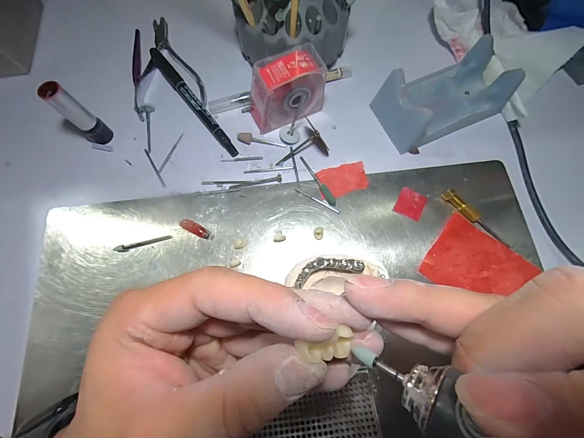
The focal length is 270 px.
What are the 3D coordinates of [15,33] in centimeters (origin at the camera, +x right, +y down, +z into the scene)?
(-27.4, -18.4, 26.4)

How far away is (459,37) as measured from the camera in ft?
0.822

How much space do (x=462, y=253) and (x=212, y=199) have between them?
0.690 ft

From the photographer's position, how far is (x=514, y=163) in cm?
23.6

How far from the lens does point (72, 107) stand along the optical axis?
0.695 ft

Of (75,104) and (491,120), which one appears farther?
(491,120)

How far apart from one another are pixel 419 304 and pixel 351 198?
0.489 feet

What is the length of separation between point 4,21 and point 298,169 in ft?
1.024

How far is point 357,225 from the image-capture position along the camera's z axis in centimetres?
22.4

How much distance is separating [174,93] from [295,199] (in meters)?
0.164

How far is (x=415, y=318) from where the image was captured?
88mm

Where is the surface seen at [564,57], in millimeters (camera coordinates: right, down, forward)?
(258, -153, 253)

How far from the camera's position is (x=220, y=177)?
0.778 ft

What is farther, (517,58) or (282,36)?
(517,58)

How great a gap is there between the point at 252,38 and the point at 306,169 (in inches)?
4.78

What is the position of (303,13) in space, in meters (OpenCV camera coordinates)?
(0.009, -0.165, 0.213)

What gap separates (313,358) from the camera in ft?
0.284

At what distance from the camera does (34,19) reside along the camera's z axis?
28.8 centimetres

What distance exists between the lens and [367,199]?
0.230m

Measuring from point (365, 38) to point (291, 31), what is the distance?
10.6cm

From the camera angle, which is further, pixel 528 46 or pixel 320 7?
pixel 528 46
